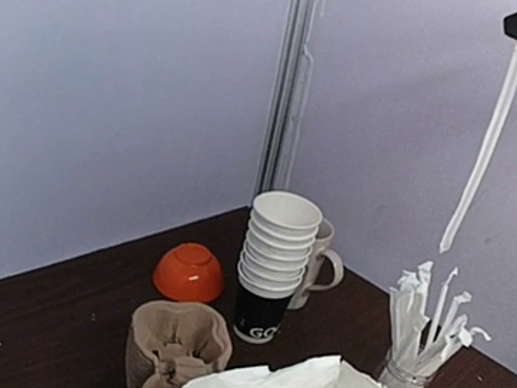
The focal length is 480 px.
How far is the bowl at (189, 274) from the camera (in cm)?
76.2
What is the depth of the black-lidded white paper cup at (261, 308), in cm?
65.6
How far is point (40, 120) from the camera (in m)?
0.663
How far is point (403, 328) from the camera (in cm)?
45.8
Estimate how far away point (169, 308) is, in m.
0.544
